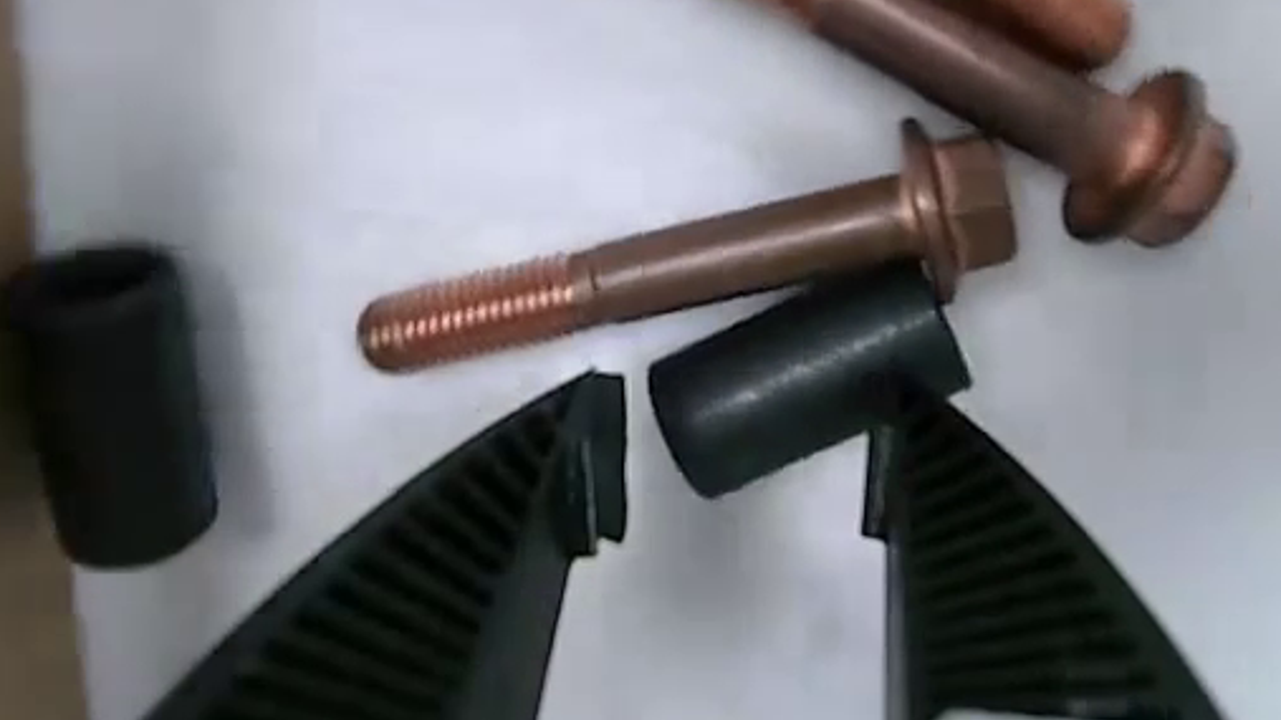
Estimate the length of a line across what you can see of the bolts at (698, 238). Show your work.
Physical size ≈ 7.8 cm
Opposite edges: (410, 288), (1007, 186)
Apparent size = √((1007 − 410)² + (288 − 186)²) = 606 px
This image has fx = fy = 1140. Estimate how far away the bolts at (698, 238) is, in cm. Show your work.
Depth = focal length × physical size / apparent size = 1140 × 7.8 / 606 = 14.7 cm
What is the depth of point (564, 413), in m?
0.123
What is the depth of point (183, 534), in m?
0.148
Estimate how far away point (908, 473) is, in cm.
11.1
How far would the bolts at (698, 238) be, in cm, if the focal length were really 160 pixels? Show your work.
Depth = focal length × physical size / apparent size = 160 × 7.8 / 606 = 2.1 cm
